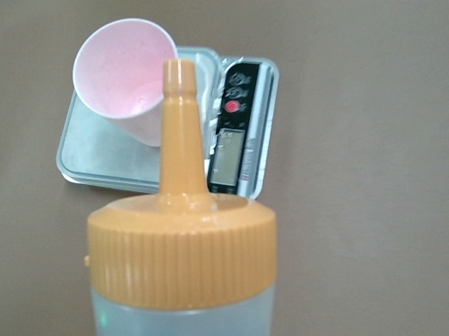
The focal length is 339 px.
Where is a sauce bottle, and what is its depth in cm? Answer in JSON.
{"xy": [182, 296], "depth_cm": 7.3}
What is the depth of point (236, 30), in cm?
36.1
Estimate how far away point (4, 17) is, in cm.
41.6
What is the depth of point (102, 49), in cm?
24.5
